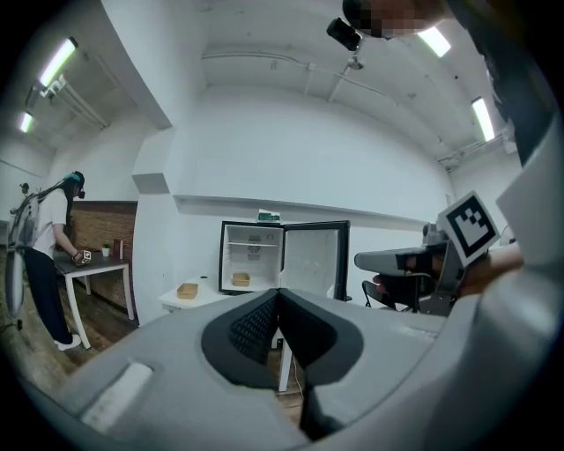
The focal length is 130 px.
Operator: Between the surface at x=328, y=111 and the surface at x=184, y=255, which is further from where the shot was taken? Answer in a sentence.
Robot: Out of the surface at x=184, y=255 and the surface at x=328, y=111, the one further from the camera is the surface at x=328, y=111.
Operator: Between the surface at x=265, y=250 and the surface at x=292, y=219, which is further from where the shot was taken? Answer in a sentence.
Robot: Out of the surface at x=292, y=219 and the surface at x=265, y=250, the one further from the camera is the surface at x=292, y=219.
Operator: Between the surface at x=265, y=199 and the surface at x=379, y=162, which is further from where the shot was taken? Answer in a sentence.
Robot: Out of the surface at x=379, y=162 and the surface at x=265, y=199, the one further from the camera is the surface at x=379, y=162.
